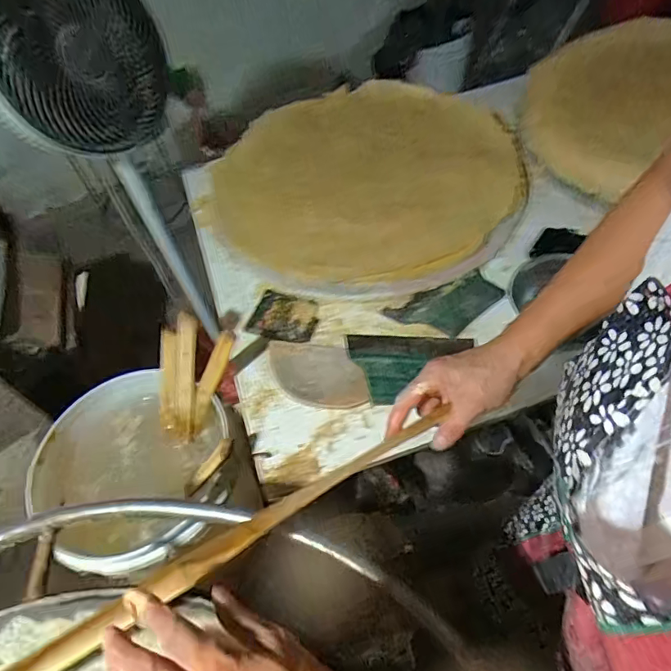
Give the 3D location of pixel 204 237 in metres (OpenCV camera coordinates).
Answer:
(-0.252, -0.189, 0.939)

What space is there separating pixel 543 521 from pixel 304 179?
784 millimetres

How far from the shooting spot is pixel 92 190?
6.547 ft

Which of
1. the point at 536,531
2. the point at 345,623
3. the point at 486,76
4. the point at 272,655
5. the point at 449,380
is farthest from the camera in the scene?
the point at 486,76

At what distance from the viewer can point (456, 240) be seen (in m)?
0.87

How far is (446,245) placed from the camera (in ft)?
2.81

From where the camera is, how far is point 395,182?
1.06 metres

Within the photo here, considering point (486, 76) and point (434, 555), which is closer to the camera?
point (434, 555)

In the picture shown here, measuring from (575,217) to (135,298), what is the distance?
1.25 m

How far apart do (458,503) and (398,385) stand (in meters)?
0.72

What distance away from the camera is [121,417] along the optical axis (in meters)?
0.81

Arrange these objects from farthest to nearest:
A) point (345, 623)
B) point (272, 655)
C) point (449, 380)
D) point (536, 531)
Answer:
1. point (345, 623)
2. point (536, 531)
3. point (449, 380)
4. point (272, 655)

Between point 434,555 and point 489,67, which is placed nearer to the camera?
point 434,555

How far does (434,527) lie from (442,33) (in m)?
2.14

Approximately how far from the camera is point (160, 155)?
1.94 meters

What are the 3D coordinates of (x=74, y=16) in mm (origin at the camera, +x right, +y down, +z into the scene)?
(-460, -561, 857)

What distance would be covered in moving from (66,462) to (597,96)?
1.21 metres

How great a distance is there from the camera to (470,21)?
6.637 feet

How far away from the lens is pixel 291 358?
0.75 m

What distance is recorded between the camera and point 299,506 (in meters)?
0.42

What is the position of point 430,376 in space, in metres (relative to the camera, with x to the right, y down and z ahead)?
(0.090, 0.039, 0.458)

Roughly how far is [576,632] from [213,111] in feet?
6.36

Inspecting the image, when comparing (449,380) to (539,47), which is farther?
(539,47)
